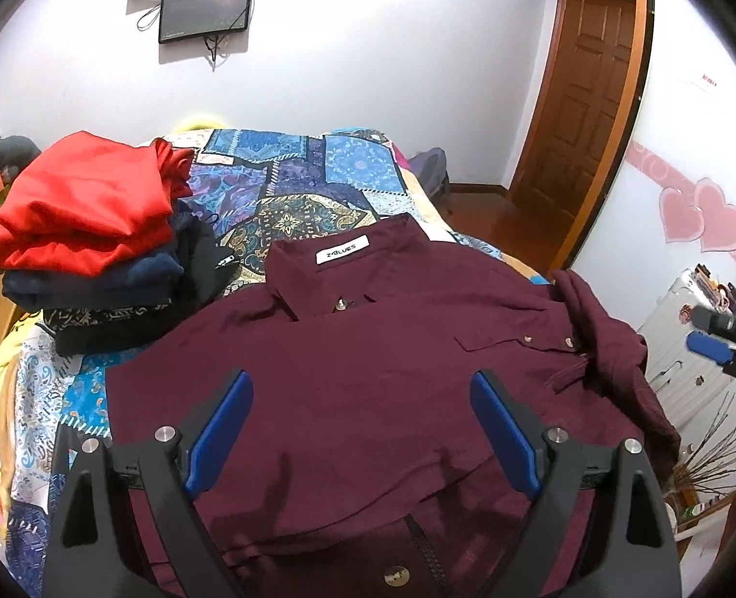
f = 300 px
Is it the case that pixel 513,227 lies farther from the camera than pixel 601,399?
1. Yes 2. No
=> 1.
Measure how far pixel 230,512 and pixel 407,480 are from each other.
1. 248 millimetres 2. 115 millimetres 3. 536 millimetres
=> 2.
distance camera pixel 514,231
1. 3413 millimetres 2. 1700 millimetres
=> 2.
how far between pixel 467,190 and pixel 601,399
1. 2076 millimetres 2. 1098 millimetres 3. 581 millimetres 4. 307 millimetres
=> 1.
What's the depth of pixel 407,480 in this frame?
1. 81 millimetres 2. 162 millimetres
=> 2.
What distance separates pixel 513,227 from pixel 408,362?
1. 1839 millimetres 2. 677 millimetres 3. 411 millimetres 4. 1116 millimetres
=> 1.
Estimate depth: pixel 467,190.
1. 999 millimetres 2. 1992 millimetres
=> 2.
